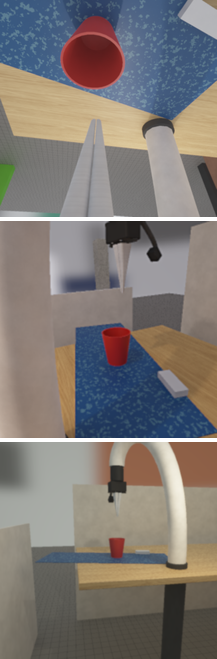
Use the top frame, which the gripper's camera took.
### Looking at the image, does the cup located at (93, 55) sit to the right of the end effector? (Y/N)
N

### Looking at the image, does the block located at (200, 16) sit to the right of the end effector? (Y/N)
Y

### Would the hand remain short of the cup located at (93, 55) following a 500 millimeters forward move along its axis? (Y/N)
N

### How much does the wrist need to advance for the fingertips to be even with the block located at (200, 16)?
0.198 meters

